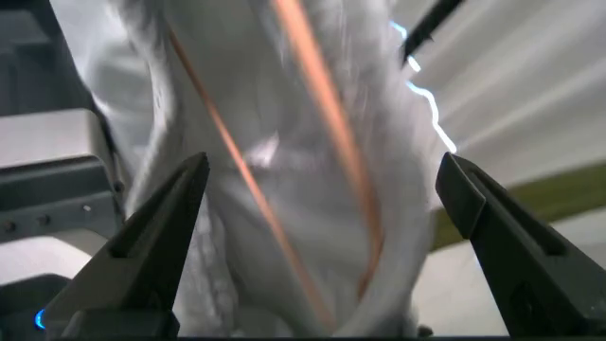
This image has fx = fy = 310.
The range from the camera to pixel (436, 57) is 1341 mm.
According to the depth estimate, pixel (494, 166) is 1231 mm from the camera.
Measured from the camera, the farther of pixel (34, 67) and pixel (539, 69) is pixel (539, 69).
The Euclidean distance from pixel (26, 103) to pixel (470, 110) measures 1409 mm.
